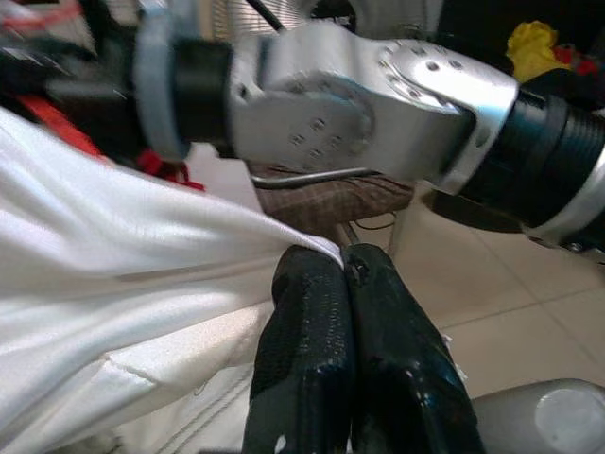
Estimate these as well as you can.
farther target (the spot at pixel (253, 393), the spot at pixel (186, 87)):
the spot at pixel (186, 87)
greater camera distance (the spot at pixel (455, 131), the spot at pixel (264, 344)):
the spot at pixel (455, 131)
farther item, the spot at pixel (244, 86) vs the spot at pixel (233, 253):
the spot at pixel (244, 86)
